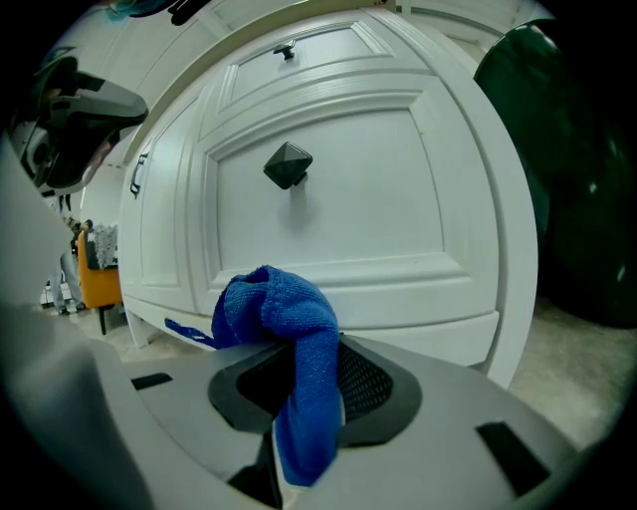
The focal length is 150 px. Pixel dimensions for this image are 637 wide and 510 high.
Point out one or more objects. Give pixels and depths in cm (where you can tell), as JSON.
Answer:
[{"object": "dark green bin", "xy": [567, 169]}, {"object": "small black knob", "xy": [287, 165], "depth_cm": 9.0}]

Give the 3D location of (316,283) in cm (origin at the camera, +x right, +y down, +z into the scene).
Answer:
(-0.2, 1.8, 10.6)

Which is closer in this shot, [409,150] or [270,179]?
[409,150]

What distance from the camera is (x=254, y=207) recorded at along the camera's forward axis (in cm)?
11.9

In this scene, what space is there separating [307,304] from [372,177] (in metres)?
0.096

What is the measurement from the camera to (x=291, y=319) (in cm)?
8.3

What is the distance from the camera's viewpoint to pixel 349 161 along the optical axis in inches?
3.84

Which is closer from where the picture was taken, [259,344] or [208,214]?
[259,344]

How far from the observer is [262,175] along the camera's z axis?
0.380ft

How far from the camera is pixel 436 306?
0.085 metres

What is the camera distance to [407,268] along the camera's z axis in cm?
9.0

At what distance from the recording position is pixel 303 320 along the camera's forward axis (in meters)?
0.084

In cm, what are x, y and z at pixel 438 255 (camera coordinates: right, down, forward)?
(8.0, -0.2, 8.5)

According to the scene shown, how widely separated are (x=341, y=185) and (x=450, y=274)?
97mm

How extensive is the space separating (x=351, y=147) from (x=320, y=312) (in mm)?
119

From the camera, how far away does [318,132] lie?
0.101m

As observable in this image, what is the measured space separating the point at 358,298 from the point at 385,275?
0.078 feet
